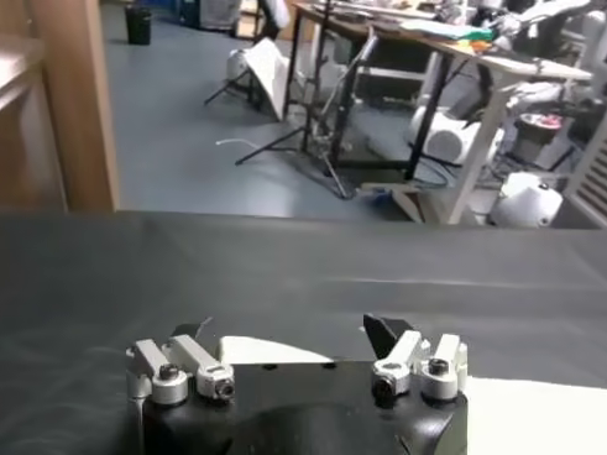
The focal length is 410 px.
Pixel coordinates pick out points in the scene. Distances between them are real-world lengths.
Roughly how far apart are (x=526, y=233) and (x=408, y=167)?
2.054 m

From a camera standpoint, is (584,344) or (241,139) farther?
(241,139)

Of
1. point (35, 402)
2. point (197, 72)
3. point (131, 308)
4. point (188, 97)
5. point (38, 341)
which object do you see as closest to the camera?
point (35, 402)

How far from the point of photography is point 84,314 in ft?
0.731

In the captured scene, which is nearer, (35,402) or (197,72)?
(35,402)

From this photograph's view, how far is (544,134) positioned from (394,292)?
3.045 metres

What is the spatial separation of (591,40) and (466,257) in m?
1.879

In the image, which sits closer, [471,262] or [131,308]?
[131,308]

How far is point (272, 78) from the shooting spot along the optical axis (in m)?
2.943

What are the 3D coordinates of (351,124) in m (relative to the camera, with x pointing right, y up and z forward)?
(0.362, 0.786, 3.132)

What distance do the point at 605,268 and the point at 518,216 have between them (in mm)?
1642

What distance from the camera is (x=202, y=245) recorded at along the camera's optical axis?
0.962 ft

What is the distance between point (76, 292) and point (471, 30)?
1717 mm

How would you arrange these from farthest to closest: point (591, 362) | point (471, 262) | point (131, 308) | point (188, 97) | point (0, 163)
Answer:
point (188, 97)
point (0, 163)
point (471, 262)
point (591, 362)
point (131, 308)

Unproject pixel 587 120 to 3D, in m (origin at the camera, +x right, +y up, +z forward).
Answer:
(0.887, 0.334, 1.326)

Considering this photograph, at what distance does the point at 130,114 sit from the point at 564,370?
9.205 feet

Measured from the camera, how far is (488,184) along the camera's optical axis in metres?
2.551

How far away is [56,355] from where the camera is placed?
0.653 ft

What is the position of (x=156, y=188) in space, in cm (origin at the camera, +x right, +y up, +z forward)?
(-69.9, 18.5, 188.3)

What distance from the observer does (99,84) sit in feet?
2.127

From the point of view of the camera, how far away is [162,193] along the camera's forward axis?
1.851m

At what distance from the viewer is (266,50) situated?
116.20 inches

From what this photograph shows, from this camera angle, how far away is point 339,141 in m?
2.128
